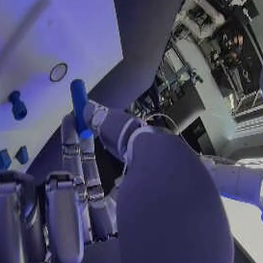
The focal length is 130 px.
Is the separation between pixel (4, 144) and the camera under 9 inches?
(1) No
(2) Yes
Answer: 2
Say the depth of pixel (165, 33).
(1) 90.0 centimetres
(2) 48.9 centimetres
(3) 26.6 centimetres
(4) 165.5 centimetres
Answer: 3
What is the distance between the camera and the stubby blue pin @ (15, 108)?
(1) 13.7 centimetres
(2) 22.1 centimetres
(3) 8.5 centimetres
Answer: 3
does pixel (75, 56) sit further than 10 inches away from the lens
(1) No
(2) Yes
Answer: 1
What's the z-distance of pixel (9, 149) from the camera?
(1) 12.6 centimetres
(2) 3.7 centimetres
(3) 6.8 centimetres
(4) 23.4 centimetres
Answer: 1
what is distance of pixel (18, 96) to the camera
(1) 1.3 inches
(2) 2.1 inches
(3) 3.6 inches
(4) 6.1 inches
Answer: 3
